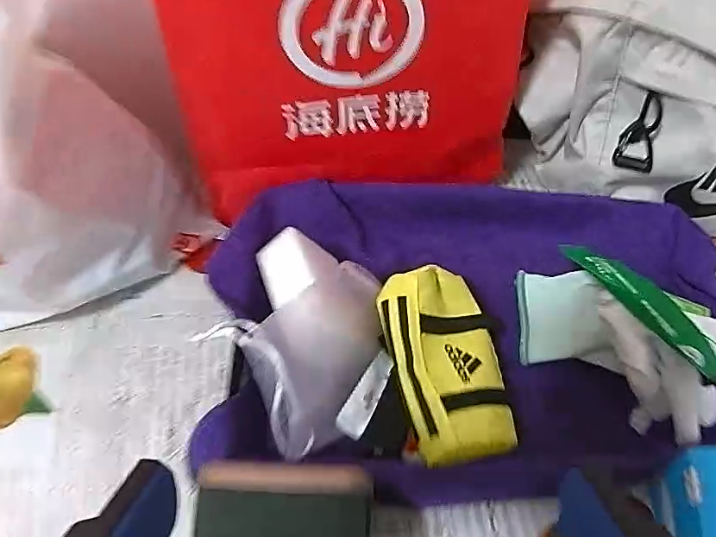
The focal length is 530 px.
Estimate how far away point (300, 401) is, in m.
0.253
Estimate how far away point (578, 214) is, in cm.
37.2
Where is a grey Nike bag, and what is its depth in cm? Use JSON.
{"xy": [653, 103], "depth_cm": 31.9}
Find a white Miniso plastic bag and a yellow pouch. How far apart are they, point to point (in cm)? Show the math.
White Miniso plastic bag: pixel (6, 196), depth ≈ 22.4 cm
Yellow pouch: pixel (437, 336), depth ≈ 29.1 cm
Gap in the image plane ≈ 23.9 cm
Depth gap = 29.1 − 22.4 = 6.7 cm
Total distance = √(gap in the image plane² + depth gap²) = √(23.9² + 6.7²) = 24.8 cm
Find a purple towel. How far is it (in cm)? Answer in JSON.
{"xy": [572, 407], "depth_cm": 30.4}
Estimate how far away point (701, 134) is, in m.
0.319
